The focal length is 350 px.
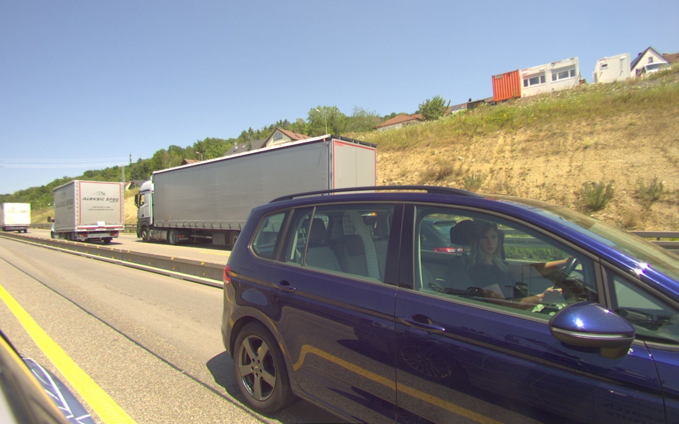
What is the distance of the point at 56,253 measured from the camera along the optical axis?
15.8m

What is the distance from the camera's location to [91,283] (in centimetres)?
812

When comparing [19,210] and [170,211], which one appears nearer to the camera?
[170,211]

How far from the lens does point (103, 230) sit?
20.2 m

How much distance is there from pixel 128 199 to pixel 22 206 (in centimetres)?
3096

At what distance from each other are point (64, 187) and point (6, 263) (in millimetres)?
8199

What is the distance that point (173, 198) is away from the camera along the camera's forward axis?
59.9 feet

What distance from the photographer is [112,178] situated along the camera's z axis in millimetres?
18723

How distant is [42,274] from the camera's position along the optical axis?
9.70m

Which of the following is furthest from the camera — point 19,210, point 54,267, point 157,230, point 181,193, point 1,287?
point 19,210

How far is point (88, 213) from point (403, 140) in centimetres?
2097

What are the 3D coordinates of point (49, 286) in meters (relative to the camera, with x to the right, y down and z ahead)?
(-6.39, 1.64, 7.91)

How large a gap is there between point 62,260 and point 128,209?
643 centimetres

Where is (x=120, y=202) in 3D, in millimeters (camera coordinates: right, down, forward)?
(-11487, -420, 18978)

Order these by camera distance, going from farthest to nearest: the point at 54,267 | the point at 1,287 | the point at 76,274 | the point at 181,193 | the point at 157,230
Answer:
the point at 157,230, the point at 181,193, the point at 54,267, the point at 76,274, the point at 1,287

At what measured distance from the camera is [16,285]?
8097mm

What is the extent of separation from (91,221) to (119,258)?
27.9 ft

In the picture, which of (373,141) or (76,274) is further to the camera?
(373,141)

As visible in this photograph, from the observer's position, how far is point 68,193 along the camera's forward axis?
18.9 m

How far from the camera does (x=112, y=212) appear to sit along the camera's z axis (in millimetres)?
18674

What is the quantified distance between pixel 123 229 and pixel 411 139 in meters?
20.9

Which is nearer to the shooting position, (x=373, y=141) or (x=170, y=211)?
(x=373, y=141)

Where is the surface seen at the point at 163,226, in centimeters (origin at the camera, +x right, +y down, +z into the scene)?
(-917, 84, 1897)
